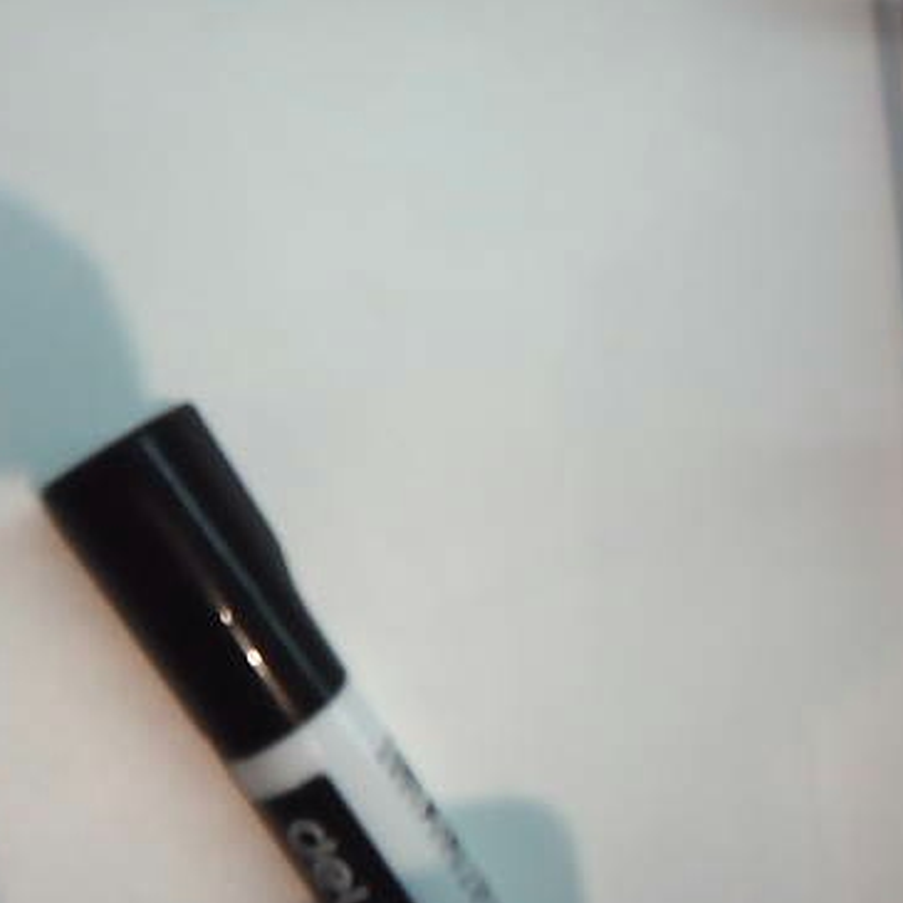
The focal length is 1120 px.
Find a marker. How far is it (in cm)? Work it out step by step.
Location: (290, 792)
Edges: (289, 858), (414, 777)
Apparent span = sqrt((414 - 289)^2 + (858 - 777)^2) = 149 px
Actual span ≈ 1.4 cm
Distance = focal length * actual span / apparent span = 1120 * 1.4 / 149 = 10.5 cm
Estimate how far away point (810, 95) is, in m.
0.141
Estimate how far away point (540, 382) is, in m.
0.129
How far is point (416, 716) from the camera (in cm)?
12.3
